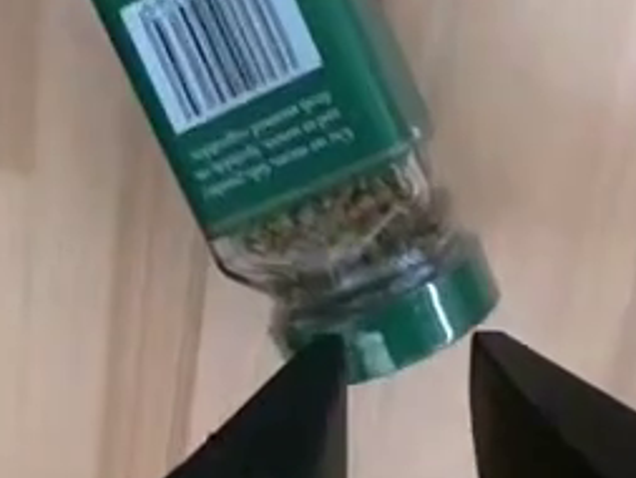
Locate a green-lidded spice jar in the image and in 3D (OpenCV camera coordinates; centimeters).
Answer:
(265, 59), at (-0.9, -3.0, 13.4)

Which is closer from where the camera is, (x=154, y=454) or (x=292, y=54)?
(x=292, y=54)

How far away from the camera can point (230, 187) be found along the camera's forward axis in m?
0.14

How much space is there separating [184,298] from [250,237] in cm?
6.3

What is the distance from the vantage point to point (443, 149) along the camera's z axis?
17.7 cm

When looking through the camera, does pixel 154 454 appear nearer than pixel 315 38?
No

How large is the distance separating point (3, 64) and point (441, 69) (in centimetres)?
10.4

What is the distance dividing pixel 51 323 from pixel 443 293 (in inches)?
4.55

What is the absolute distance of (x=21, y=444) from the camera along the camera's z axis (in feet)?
0.73

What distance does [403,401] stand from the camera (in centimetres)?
19.4

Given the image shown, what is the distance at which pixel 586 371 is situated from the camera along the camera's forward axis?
0.18 metres

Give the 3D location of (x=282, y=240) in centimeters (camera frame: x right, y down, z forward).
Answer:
(-0.6, 0.0, 14.2)

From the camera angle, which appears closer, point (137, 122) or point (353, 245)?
point (353, 245)

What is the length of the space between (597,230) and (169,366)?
0.11 m

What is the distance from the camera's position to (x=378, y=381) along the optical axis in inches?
7.66

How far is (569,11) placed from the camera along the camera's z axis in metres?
0.16

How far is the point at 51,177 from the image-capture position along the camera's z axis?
7.89 inches

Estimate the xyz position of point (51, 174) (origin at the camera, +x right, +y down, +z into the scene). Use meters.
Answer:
(-0.065, -0.016, 0.200)
